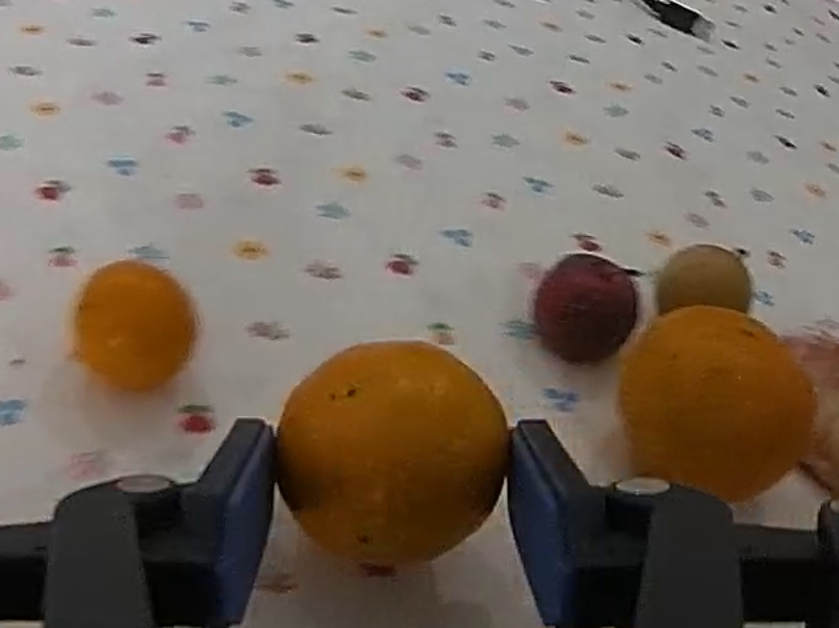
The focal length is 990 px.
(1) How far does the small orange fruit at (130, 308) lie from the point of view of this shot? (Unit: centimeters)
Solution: ~18.4 centimeters
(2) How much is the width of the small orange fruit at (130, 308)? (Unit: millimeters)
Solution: ~25 millimeters
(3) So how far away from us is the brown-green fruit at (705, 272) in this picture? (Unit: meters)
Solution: ~0.235 meters
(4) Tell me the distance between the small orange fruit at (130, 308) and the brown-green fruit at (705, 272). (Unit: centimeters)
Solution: ~13.7 centimeters
